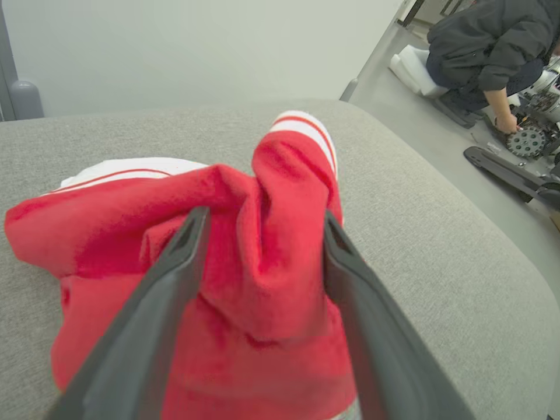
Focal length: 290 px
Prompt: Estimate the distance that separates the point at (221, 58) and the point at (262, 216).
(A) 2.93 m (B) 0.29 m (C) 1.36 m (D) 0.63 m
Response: D

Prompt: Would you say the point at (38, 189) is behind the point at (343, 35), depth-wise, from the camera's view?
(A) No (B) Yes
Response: A

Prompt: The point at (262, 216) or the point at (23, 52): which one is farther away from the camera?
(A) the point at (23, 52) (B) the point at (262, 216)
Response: A

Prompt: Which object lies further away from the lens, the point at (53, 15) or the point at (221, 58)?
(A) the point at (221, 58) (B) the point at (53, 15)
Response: A

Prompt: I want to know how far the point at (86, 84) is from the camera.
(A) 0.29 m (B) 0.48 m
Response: B

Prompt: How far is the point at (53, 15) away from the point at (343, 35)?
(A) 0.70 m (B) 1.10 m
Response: A

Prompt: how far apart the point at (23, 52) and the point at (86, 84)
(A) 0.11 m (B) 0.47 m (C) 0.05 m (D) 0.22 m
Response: A

